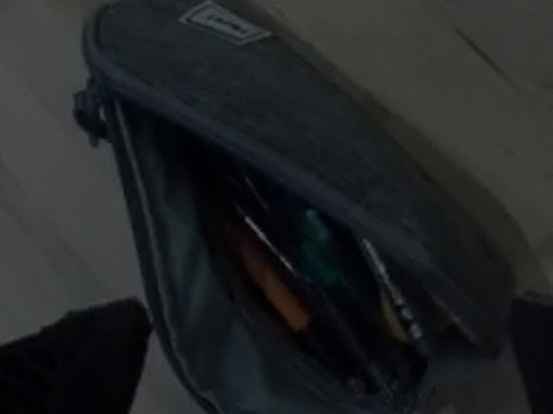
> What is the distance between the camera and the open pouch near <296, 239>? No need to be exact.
35cm
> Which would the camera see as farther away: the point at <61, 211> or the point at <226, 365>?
the point at <61, 211>
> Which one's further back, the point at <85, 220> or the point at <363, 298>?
the point at <85, 220>
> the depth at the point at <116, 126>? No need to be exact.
33cm
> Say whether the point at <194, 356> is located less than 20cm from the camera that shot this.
nope
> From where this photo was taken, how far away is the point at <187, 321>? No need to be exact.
32cm
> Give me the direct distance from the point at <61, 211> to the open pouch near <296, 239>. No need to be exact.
17cm
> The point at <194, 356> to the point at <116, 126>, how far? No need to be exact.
10cm
